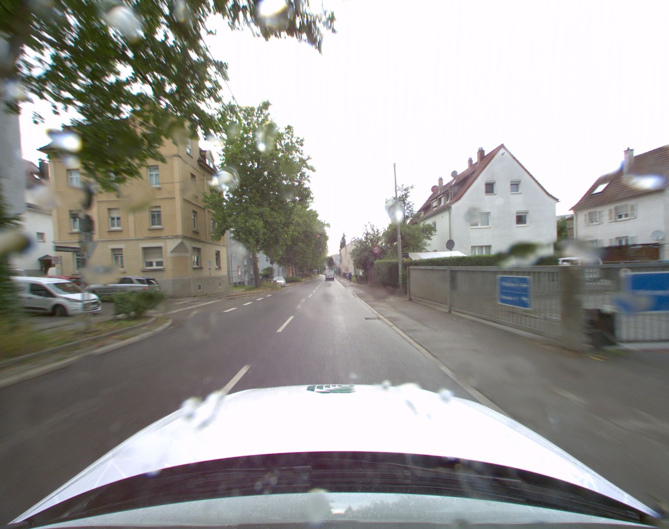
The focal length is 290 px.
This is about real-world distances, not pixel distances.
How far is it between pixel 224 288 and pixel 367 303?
71.5ft

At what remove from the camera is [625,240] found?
89.2 ft

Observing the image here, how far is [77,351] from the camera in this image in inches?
221

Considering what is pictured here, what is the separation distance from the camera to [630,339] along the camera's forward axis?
17.4ft

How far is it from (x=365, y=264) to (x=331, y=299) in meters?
16.3

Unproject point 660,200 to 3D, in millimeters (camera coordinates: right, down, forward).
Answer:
(26057, -5000, 24226)

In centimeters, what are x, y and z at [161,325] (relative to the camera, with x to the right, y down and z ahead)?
(-537, 187, 885)

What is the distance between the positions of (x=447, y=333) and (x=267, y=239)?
25682 mm

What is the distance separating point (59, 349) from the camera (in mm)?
5439

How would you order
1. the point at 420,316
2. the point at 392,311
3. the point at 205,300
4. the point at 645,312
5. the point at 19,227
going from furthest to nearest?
the point at 205,300
the point at 392,311
the point at 420,316
the point at 19,227
the point at 645,312

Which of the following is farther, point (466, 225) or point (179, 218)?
point (466, 225)

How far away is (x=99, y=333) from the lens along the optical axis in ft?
21.6

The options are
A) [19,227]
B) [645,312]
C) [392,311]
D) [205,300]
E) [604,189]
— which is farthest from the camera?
[604,189]

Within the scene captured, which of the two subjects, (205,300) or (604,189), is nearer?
(205,300)

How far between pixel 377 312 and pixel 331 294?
11.0m

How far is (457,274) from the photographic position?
9935mm

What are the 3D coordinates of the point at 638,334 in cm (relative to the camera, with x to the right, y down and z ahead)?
(639, 147, 626)

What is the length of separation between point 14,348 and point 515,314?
33.5 ft

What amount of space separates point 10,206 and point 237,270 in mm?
40450

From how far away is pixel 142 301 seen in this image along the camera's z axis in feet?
34.0

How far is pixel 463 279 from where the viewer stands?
31.2ft

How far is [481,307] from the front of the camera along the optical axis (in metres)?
8.44

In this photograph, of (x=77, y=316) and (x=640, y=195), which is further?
(x=640, y=195)
